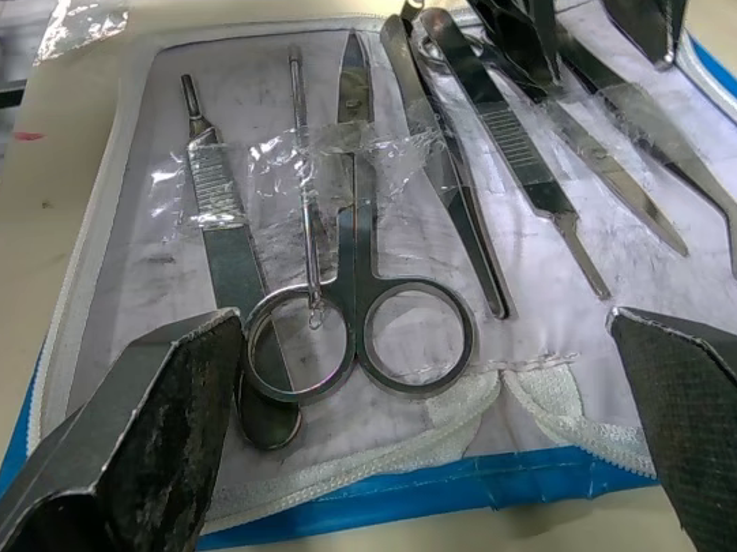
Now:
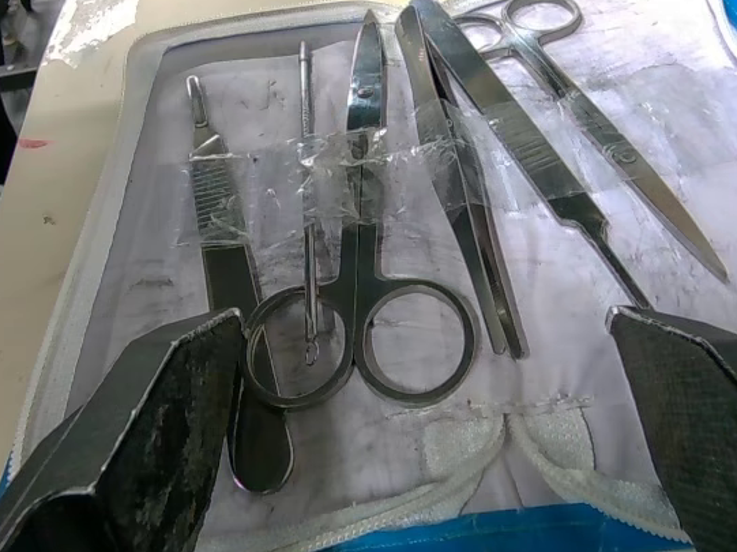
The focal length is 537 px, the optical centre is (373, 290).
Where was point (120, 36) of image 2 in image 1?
[113, 38]
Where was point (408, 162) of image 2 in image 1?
[399, 150]
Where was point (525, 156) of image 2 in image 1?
[507, 148]
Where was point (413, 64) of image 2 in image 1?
[400, 65]
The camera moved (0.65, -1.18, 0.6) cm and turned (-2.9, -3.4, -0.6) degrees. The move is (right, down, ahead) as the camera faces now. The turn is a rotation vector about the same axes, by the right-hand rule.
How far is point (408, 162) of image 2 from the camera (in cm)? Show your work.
In image 1: (399, 150)
Lens distortion: small
With the camera's turn undone = (399, 150) rotated by (2.9, 3.4, 0.6) degrees = (433, 120)
Parallax in y = 120 - 162 = -42 px
Pixels from centre = 120 - 290 = -170 px
Depth = (focal length * move down - pixels from centre * move ahead) / parallax = (537 * (-1.18) - (-170) * 0.6) / (-42) = (-633.66 - (-102)) / (-42) = -531.66 / (-42) = 12.7 cm
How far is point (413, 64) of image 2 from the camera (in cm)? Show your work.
In image 1: (400, 65)
Lens distortion: small
With the camera's turn undone = (400, 65) rotated by (2.9, 3.4, 0.6) degrees = (436, 32)
Parallax in y = 32 - 64 = -32 px
Pixels from centre = 32 - 290 = -258 px
Depth = (focal length * move down - pixels from centre * move ahead) / parallax = (537 * (-1.18) - (-258) * 0.6) / (-32) = (-633.66 - (-154.8)) / (-32) = -478.86 / (-32) = 15.0 cm
